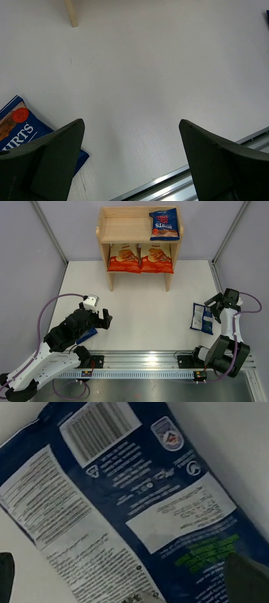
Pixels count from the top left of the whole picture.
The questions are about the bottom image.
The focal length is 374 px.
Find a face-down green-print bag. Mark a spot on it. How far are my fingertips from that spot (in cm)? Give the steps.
Where the fingertips would meet: at (117, 562), depth ≈ 14.9 cm
Face-down green-print bag: at (127, 519), depth ≈ 21.7 cm
Forward = object depth - fingertip depth = 21.7 - 14.9 = 6.8 cm
Right of the fingertips ≈ 0.5 cm
Down from the fingertips ≈ -1.6 cm
Distance = √(forward² + right² + down²) = √(6.8² + 0.5² + (-1.6)²) = 7.0 cm
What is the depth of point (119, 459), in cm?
20.2
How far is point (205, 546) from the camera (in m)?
0.209
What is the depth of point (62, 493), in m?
0.219
